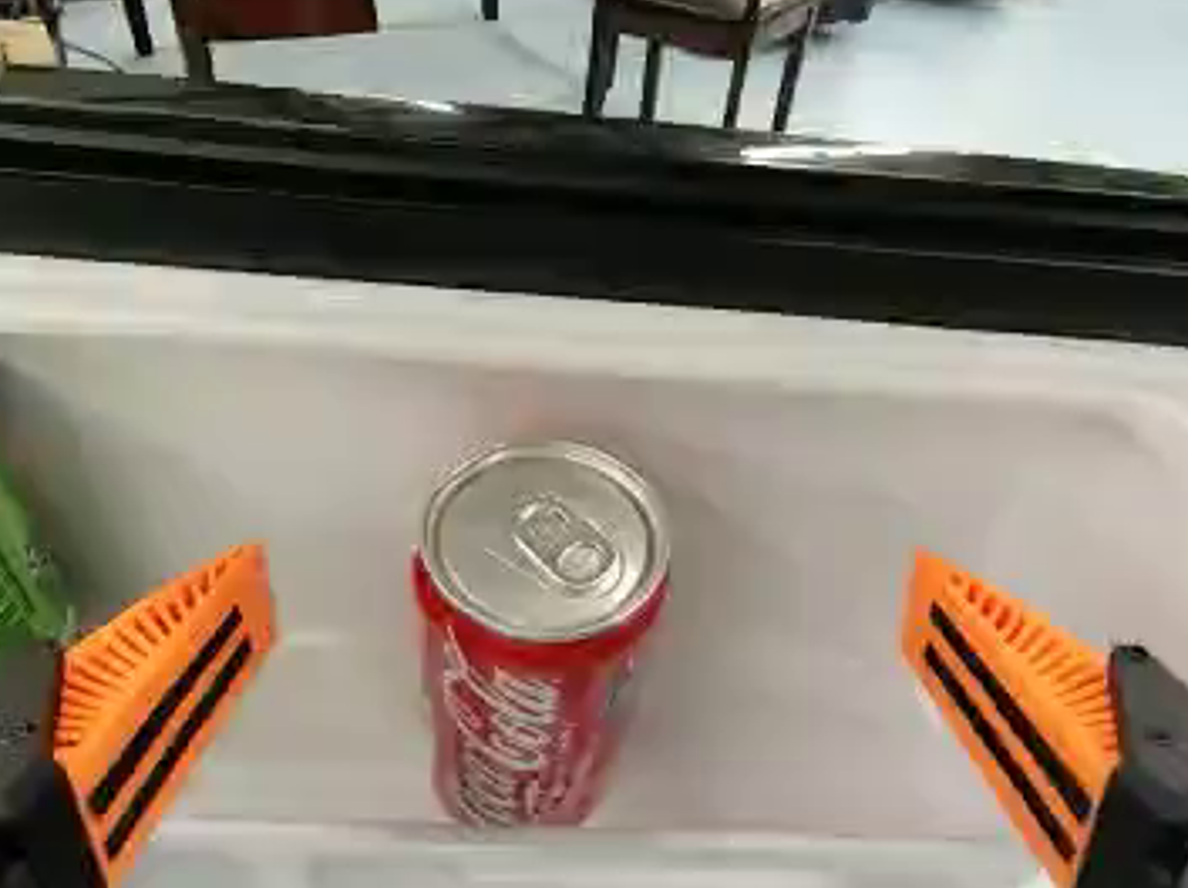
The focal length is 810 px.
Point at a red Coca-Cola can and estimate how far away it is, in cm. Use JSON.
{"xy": [546, 539], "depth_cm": 17.3}
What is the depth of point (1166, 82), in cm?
290.0
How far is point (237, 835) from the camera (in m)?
0.20
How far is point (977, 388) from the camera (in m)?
0.18
